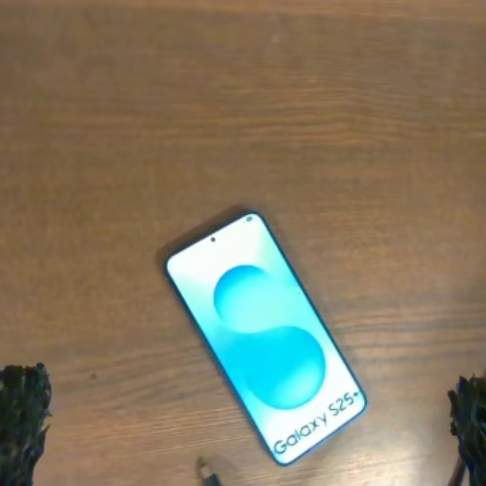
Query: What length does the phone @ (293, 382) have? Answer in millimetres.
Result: 157 millimetres.
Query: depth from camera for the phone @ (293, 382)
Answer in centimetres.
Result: 29.1 centimetres.
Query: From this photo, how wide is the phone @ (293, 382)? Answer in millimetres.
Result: 74 millimetres.
